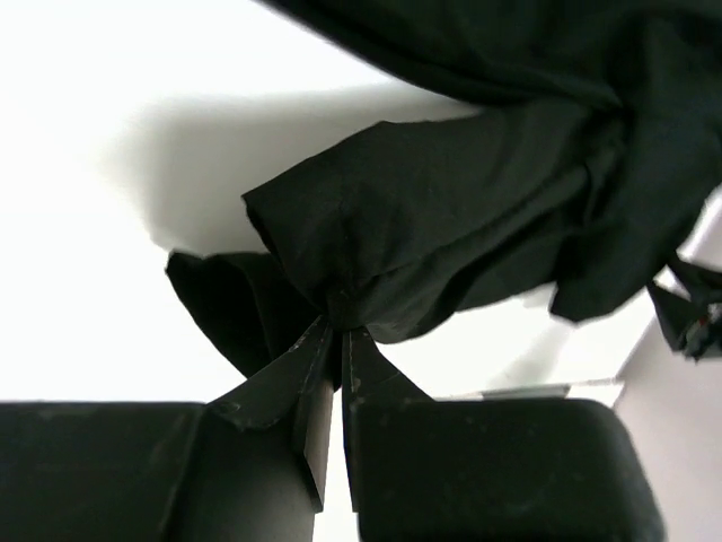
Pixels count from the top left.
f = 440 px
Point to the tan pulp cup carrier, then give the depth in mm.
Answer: Not in the image
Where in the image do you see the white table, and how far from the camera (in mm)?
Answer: <91, 226>, 216 millimetres
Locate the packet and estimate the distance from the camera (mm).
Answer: No packet in view
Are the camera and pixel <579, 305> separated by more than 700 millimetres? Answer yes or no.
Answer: No
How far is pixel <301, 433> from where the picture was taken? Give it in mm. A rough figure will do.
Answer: Roughly 74 millimetres
